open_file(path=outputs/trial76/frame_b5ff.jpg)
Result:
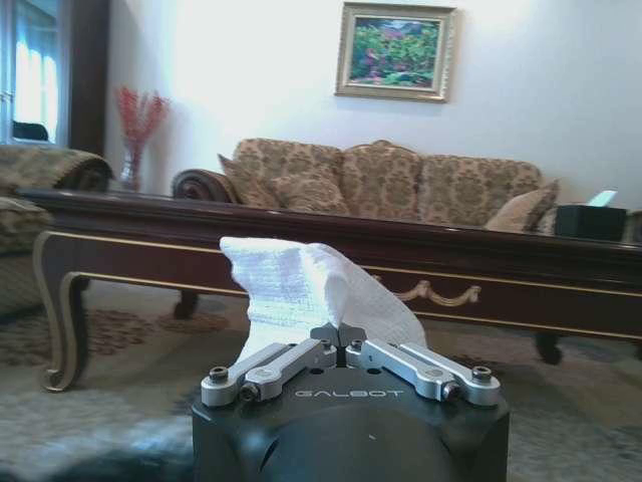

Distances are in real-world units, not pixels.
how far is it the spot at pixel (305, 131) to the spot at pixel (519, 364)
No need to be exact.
7 ft
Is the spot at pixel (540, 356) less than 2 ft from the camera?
no
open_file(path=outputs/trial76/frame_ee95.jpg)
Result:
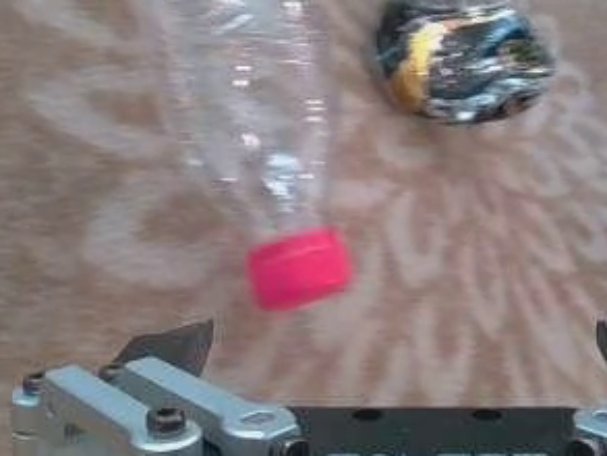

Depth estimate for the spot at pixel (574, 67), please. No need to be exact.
2 ft
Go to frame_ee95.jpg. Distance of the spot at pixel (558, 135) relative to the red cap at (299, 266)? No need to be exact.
1 ft
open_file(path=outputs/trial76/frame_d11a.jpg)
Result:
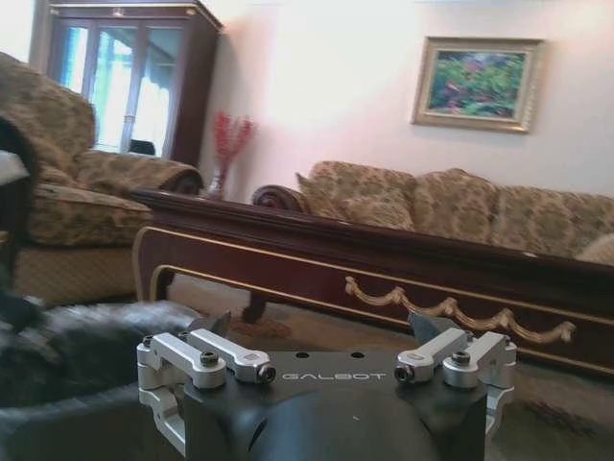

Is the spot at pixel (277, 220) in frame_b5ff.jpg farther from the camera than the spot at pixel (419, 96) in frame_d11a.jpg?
no
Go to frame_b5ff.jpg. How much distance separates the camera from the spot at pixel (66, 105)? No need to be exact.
9 ft
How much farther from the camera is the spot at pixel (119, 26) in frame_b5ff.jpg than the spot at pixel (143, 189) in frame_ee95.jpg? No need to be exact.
9 ft
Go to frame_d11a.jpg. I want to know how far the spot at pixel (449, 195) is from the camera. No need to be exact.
8 ft
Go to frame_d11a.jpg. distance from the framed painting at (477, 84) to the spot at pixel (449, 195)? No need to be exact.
3 ft
